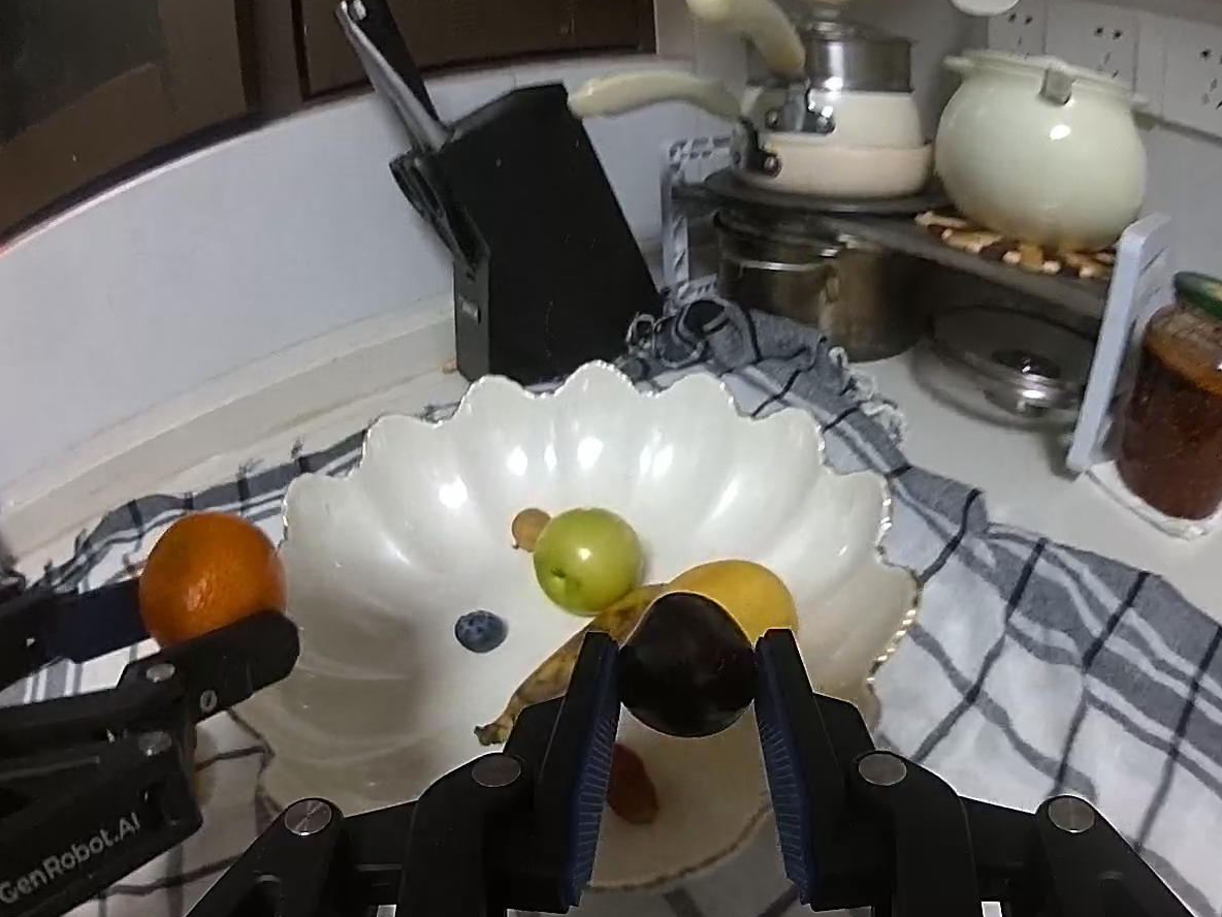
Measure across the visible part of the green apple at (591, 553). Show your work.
True size ~ 4.9 cm
Edge pixels: (542, 589), (630, 526)
Size in pixels = sqrt((630 - 542)**2 + (589 - 526)**2) = 108 px
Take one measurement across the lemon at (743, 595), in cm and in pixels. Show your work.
True size ~ 4.5 cm
Edge pixels: (695, 566), (797, 628)
Size in pixels = sqrt((797 - 695)**2 + (628 - 566)**2) = 119 px
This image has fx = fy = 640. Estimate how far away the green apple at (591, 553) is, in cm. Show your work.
Depth = focal length * true size / size in pixels = 640 * 4.9 / 108 = 29.0 cm
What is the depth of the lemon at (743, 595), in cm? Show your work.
Depth = focal length * true size / size in pixels = 640 * 4.5 / 119 = 24.2 cm
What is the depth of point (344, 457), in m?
0.411
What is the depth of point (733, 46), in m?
0.527
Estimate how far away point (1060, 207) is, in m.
0.329
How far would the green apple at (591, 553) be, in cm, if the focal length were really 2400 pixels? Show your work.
Depth = focal length * true size / size in pixels = 2400 * 4.9 / 108 = 108.9 cm
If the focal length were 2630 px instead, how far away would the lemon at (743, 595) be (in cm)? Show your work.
Depth = focal length * true size / size in pixels = 2630 * 4.5 / 119 = 99.5 cm
